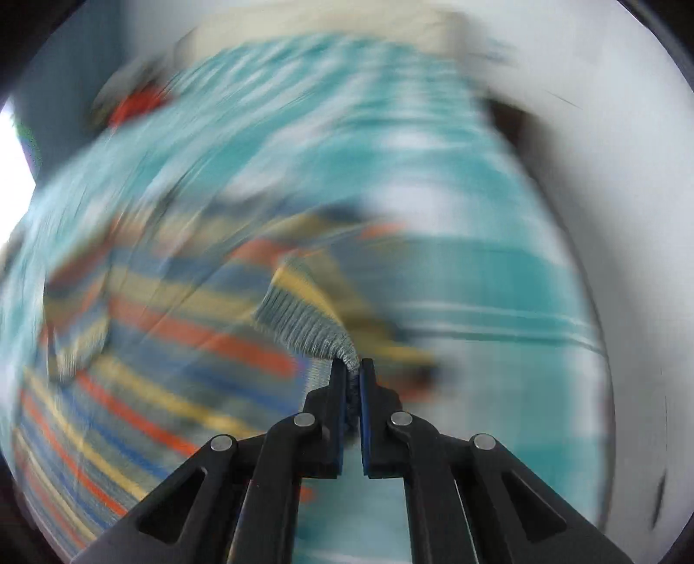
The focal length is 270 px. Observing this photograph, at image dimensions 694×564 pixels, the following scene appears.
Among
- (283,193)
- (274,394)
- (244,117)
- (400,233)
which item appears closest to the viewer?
(274,394)

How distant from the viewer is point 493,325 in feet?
0.49

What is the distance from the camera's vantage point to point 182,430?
114 millimetres

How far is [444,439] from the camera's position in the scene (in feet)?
0.22

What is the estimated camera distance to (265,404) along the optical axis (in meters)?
0.12

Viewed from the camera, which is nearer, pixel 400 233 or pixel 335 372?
pixel 335 372

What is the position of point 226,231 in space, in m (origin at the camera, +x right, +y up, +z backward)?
(-0.103, 0.055, -0.200)

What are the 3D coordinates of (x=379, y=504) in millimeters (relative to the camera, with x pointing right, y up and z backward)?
(14, -100, -99)

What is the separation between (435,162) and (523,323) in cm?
19.8

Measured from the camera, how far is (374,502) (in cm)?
10.0

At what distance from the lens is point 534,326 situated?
147 mm

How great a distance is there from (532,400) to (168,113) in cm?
114.9

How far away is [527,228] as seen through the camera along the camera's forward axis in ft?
0.66

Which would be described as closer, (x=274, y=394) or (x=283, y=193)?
(x=274, y=394)

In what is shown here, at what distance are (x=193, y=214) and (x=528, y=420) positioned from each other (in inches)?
12.14

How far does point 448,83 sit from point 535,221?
3.165 ft

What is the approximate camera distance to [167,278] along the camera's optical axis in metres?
0.17
